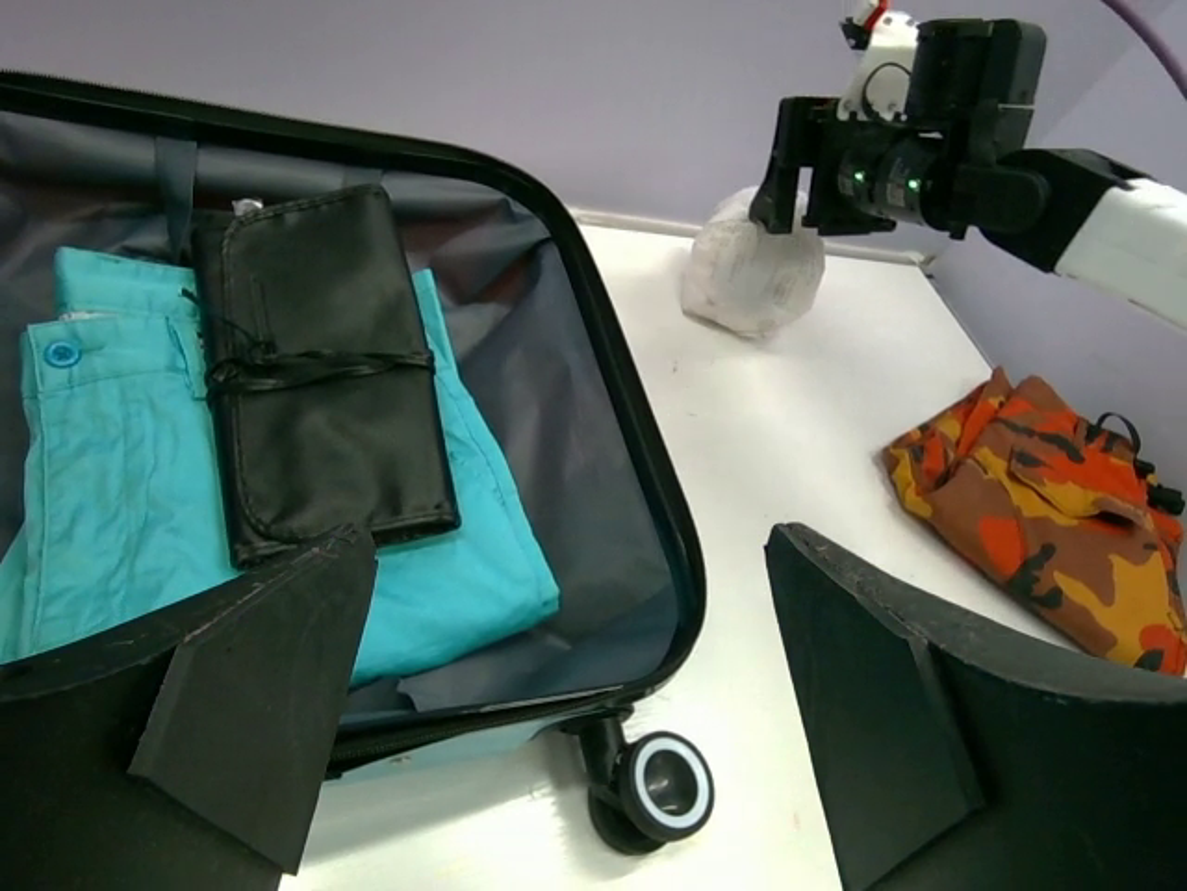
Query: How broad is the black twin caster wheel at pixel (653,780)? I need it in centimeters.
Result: 6.5
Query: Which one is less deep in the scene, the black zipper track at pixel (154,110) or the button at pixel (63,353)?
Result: button
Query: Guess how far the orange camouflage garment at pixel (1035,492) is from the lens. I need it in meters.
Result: 0.690
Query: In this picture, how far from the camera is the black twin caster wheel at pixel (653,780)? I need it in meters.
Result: 0.383
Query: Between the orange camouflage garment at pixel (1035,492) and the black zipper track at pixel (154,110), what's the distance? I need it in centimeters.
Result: 77.9
